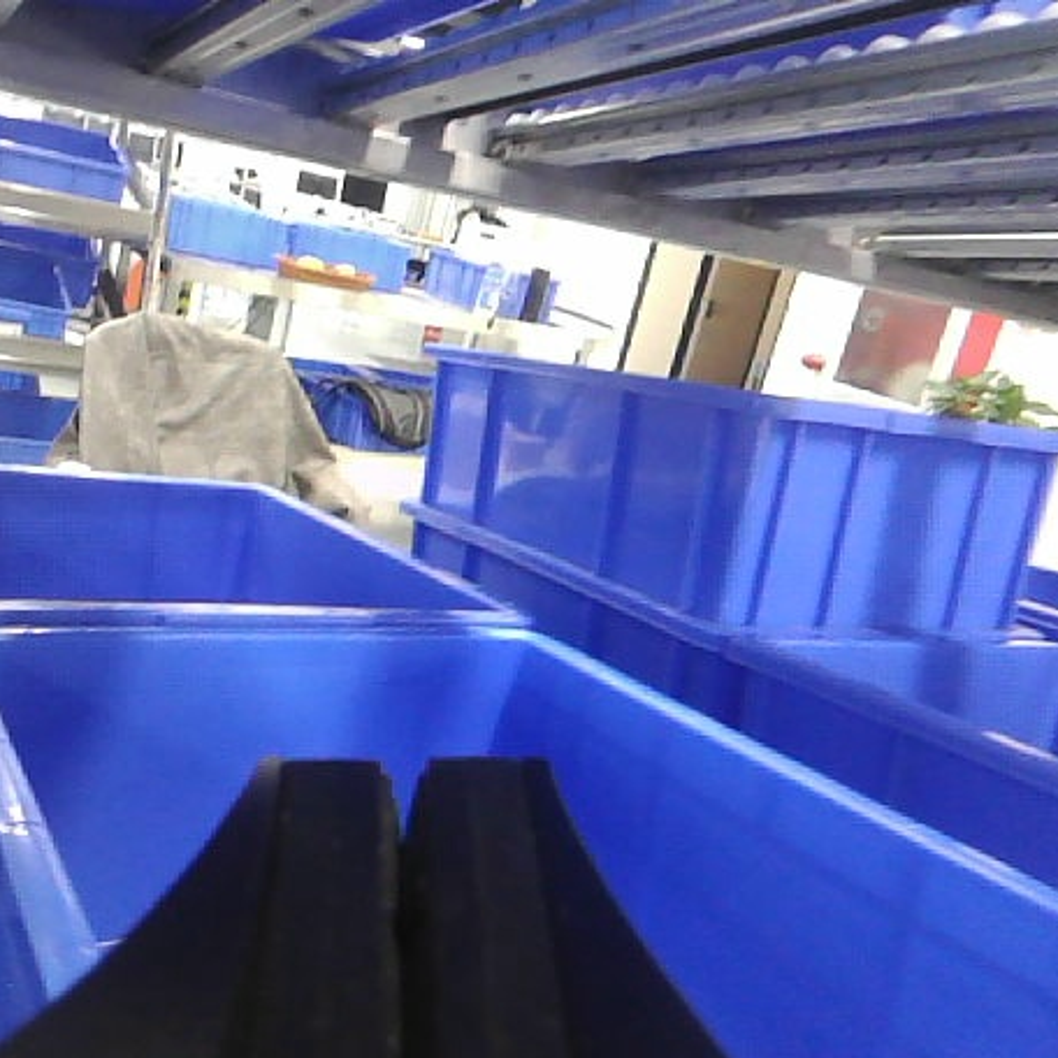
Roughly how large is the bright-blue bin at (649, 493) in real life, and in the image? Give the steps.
Actual span: about 52.3 cm
Opposite edges: (428, 463), (1028, 547)
Span in pixels = sqrt((1028 - 428)^2 + (547 - 463)^2) = 606 px
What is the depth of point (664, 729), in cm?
55.4
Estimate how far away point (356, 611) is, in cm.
62.9
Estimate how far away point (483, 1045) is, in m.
0.078
